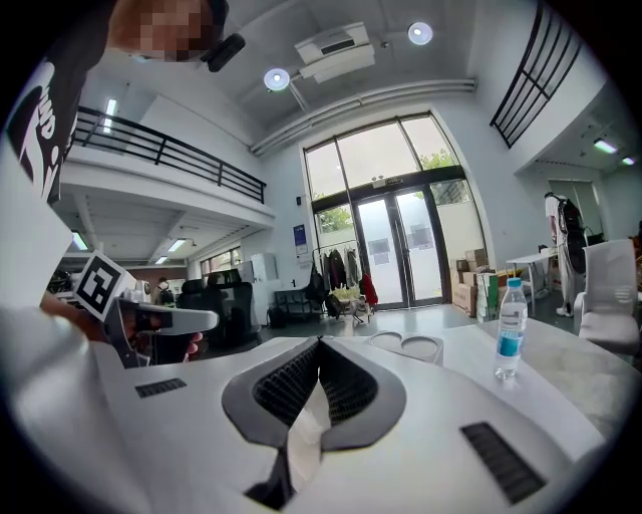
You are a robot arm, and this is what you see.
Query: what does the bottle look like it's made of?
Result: It looks like clear plastic.
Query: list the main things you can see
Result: A water bottle on a white table, a person holding a device with a black-and-white marker, office chairs, hanging clothes, cardboard boxes, glass doors and someone standing at the right with a black backpack.
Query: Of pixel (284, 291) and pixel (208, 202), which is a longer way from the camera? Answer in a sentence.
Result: Pixel (284, 291) lies farther out.
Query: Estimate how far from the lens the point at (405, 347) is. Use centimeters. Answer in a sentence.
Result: I'd say 32 cm.
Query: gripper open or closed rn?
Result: It looks open, with a gap between the two black ribbed fingers.
